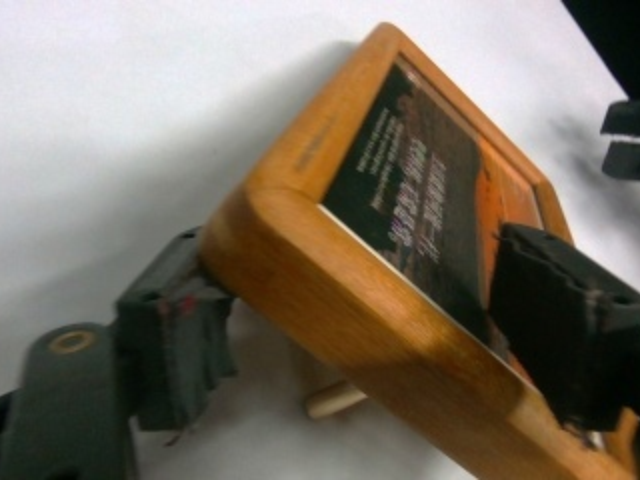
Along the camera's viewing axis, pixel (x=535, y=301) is 8 cm out.
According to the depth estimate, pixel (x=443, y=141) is 17 cm from the camera.
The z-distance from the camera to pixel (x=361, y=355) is 8 cm.
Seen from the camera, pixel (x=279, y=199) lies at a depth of 7 cm.
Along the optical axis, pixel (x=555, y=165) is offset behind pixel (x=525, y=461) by 20 cm.
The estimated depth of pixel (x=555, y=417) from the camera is 7 cm.
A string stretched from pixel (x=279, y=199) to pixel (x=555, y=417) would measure 6 cm.
